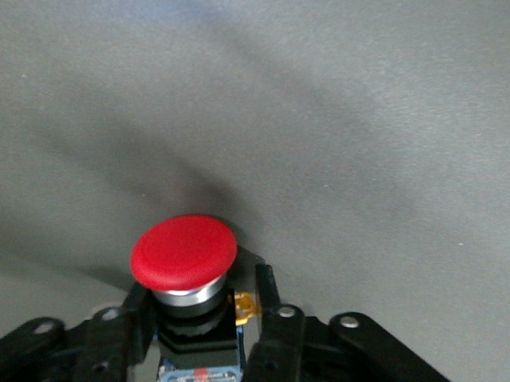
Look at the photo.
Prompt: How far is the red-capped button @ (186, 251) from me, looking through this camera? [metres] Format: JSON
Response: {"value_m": 0.118}

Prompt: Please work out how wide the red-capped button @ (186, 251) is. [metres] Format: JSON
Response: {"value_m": 0.035}

